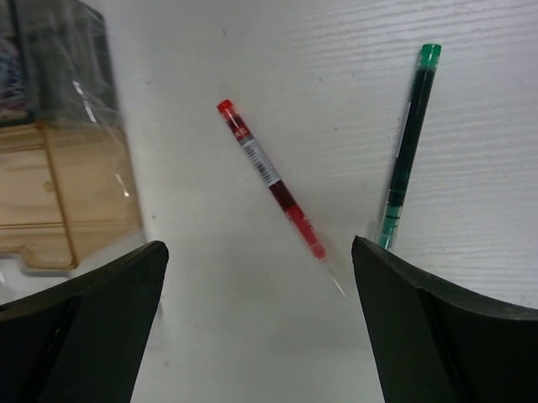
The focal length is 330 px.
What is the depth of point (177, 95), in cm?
21.1
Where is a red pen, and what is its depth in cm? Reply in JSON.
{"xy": [250, 147], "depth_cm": 20.0}
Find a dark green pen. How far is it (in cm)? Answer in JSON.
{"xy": [430, 52], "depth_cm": 16.6}
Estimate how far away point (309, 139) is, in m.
0.197
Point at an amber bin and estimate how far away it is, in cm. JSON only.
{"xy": [70, 201], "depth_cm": 17.6}
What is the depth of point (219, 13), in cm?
19.3
